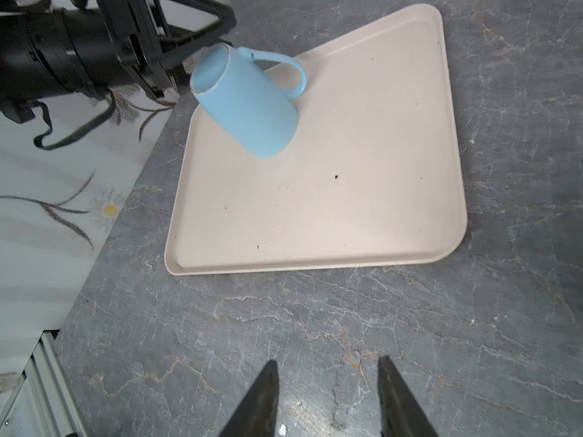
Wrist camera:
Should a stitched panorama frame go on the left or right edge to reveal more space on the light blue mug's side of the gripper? Left.
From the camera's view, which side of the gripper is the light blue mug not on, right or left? Right.
